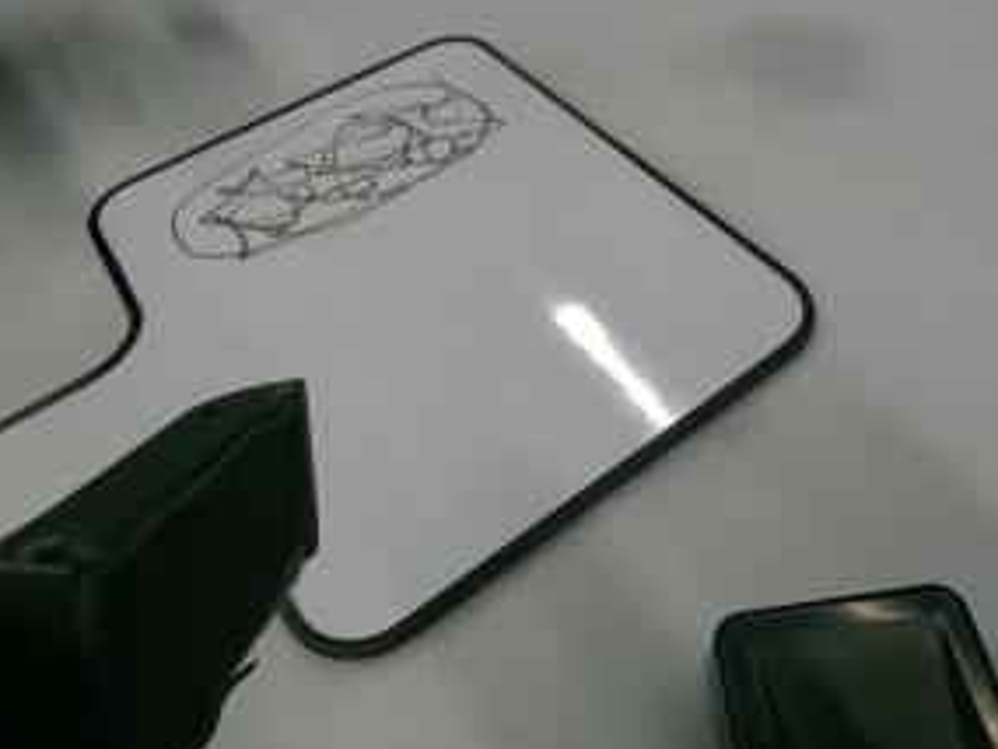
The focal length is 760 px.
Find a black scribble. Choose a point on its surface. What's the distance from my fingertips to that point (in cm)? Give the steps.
Where the fingertips would meet: pixel (657, 394), depth: about 11.2 cm
Black scribble: pixel (393, 134), depth: about 27.7 cm
Forward = object depth - fingertip depth = 27.7 - 11.2 = 16.5 cm
Right of the fingertips: about -8.3 cm
Down from the fingertips: about -8.5 cm
Total distance = sqrt(forward^2 + right^2 + down^2) = sqrt(16.5^2 + (-8.3)^2 + (-8.5)^2) = 20.3 cm
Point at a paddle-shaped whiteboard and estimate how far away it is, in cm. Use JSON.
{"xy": [414, 250], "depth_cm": 24.1}
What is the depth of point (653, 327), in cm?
21.5
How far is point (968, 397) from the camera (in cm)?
20.0
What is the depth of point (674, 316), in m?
0.217
